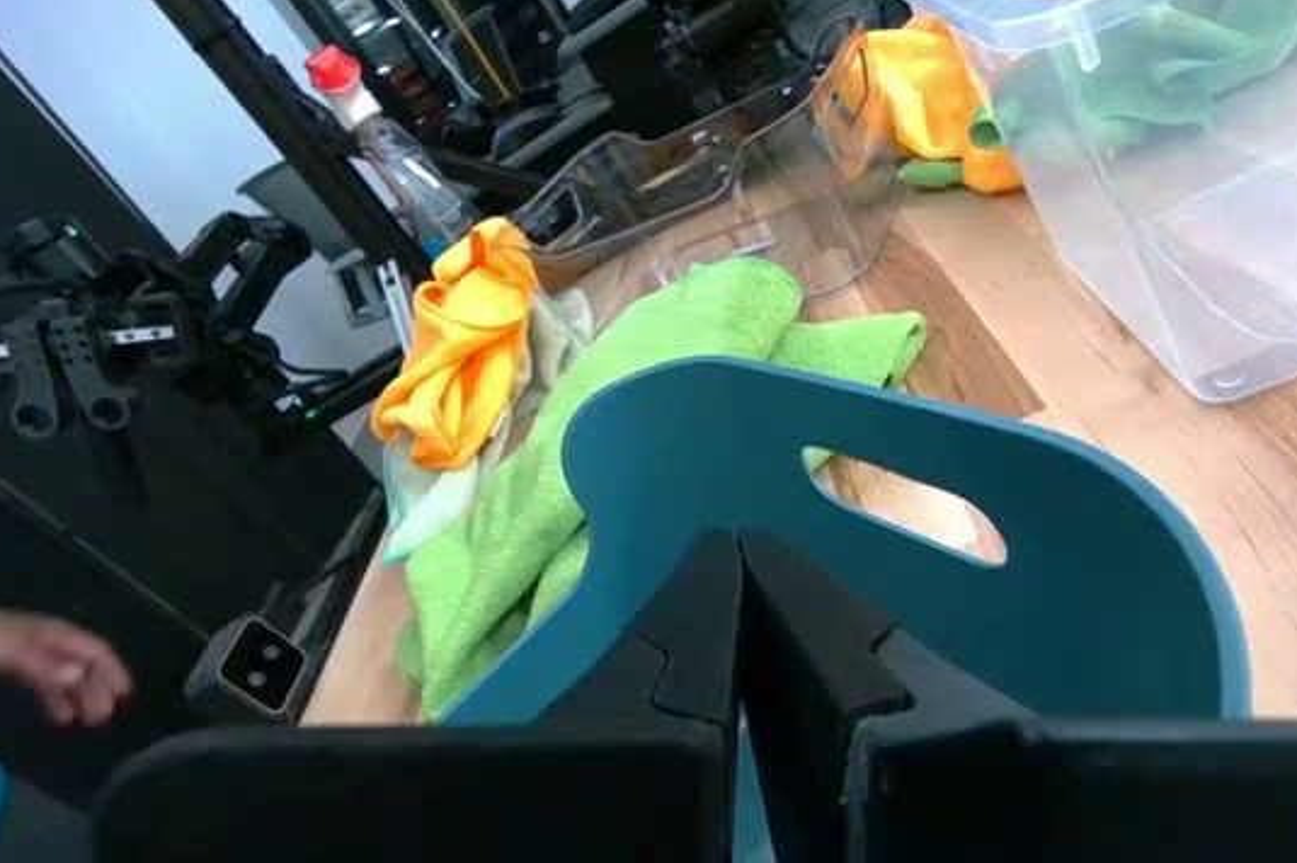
> Does the orange cloth at (447, 398) need to move down or up in the image so that it reaches the green towel at (495, 570)?
Down
> The green towel at (495, 570) is the goal; which way does the orange cloth at (447, 398) move relative to the camera: farther or closer?
Closer
> For horizontal centring in the photo, must the orange cloth at (447, 398) travel left or right?
Right
